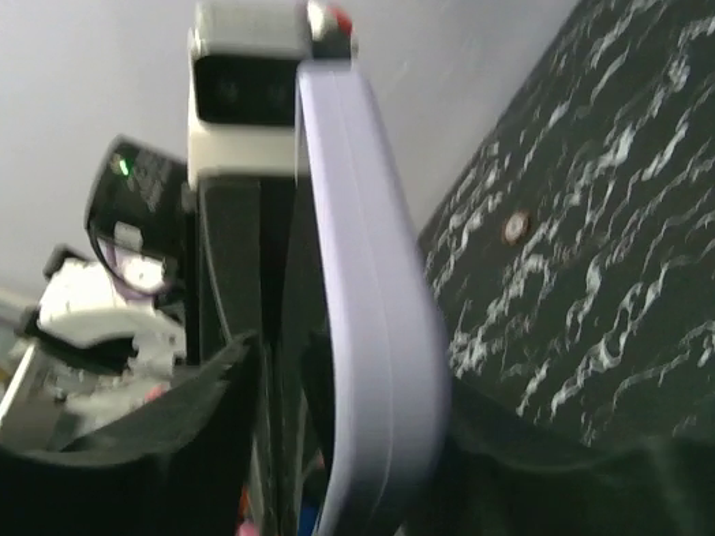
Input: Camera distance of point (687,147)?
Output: From the lens, point (687,147) is about 47.5 centimeters away.
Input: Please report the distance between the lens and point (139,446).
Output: The depth at point (139,446) is 7.0 centimeters.
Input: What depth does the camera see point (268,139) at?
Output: From the look of it, point (268,139) is 20.9 centimeters from the camera.
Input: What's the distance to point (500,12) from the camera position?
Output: The depth at point (500,12) is 73.9 centimeters.
